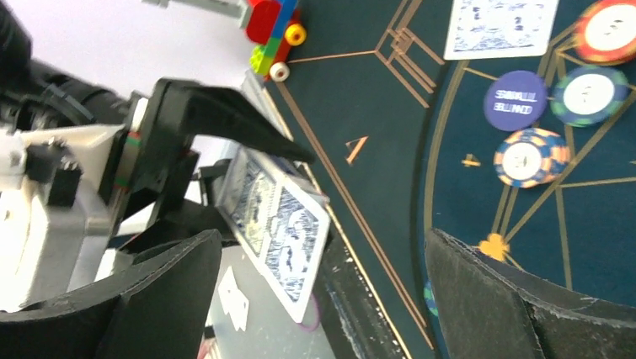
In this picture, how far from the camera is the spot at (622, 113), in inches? The depth is 9.2 in.
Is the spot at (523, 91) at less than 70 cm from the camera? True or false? True.
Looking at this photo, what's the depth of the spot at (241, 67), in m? Somewhere near 0.690 m.
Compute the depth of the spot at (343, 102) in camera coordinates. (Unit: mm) Roughly 473 mm from the viewpoint.
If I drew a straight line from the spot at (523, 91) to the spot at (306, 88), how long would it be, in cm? It's about 32.6 cm.
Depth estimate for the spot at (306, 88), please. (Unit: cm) I'd estimate 54.7 cm.
